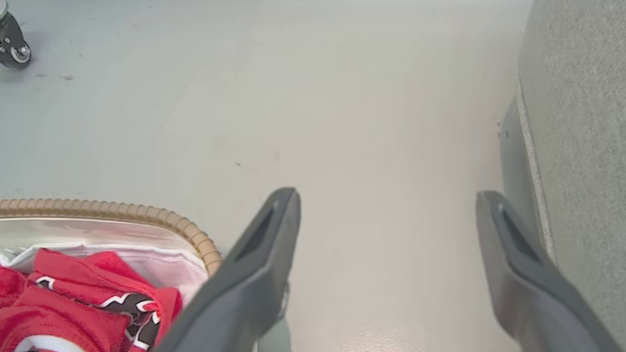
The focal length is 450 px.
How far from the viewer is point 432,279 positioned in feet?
1.27

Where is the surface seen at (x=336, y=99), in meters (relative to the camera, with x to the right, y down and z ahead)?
(0.027, -0.086, 0.500)

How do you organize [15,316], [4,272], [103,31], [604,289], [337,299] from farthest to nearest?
[103,31], [337,299], [4,272], [15,316], [604,289]

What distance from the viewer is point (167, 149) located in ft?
1.66

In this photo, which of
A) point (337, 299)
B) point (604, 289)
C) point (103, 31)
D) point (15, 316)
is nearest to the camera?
point (604, 289)

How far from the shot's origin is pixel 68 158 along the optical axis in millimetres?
522

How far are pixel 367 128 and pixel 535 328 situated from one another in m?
0.41

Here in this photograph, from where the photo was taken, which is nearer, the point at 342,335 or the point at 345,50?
the point at 342,335

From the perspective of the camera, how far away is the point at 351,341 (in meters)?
0.38

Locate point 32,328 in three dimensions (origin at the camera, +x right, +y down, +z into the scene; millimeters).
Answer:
(-163, 89, 280)

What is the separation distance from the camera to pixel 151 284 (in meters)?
0.33

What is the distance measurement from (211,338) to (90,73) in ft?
1.95

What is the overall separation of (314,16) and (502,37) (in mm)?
238

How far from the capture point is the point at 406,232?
0.41 metres

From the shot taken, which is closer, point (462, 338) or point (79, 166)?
point (462, 338)

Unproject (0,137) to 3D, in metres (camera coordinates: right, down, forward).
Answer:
(-0.362, -0.045, 0.555)

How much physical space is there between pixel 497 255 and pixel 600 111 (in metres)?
0.15

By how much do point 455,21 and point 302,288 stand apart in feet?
1.21

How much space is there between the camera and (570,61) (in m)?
0.23

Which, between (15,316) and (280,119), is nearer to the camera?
(15,316)

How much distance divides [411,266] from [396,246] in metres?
0.02

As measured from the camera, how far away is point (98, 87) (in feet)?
1.86

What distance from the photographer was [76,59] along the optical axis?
1.971 ft
